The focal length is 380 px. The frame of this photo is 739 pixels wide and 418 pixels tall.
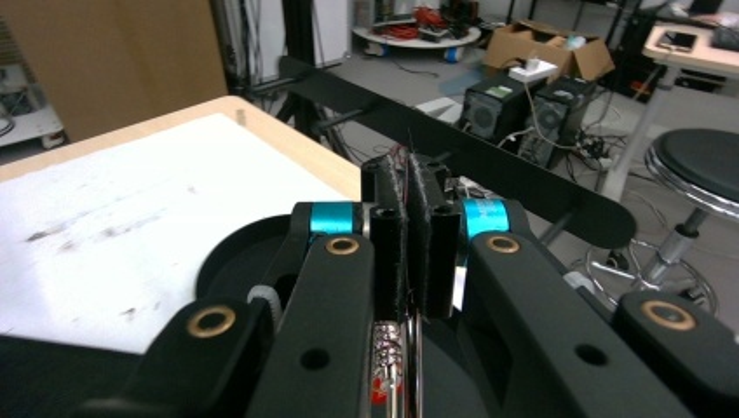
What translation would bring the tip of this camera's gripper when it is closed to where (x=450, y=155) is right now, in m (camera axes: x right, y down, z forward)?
(0.035, -0.035, 0.091)

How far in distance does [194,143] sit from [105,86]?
1.418 m

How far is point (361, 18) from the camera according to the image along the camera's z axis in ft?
9.118

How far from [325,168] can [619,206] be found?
1.325ft

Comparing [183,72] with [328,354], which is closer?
[328,354]

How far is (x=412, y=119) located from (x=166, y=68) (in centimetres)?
185.4

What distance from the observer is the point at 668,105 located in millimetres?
1426

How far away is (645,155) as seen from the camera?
2.824ft

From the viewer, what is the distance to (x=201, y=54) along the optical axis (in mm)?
1773

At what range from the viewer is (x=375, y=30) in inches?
107.64

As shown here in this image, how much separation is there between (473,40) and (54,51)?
2445mm

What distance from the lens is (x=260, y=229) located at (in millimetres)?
383

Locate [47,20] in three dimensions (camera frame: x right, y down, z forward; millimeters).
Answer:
(-1179, -693, 1384)

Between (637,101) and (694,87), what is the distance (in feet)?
3.194

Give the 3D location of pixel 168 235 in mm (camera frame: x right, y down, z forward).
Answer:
(-215, 29, 404)

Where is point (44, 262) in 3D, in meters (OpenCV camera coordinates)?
(-0.320, 0.053, 0.371)

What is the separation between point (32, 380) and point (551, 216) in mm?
355

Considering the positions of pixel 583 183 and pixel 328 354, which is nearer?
pixel 328 354

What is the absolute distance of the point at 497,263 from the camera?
6.8cm

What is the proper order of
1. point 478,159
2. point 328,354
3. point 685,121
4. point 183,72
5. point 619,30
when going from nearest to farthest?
1. point 328,354
2. point 478,159
3. point 685,121
4. point 183,72
5. point 619,30

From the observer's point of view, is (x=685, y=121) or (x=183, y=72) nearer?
(x=685, y=121)

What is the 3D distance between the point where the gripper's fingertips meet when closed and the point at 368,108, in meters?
0.144

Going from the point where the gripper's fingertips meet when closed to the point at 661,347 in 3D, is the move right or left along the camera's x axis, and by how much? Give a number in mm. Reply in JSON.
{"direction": "right", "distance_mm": 32}

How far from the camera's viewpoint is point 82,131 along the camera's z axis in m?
1.627

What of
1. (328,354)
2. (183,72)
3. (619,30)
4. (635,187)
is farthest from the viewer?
(619,30)

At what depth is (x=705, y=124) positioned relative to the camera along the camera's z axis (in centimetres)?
137.8

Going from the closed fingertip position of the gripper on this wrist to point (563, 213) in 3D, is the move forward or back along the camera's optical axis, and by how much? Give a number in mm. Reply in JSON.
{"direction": "forward", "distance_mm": 65}
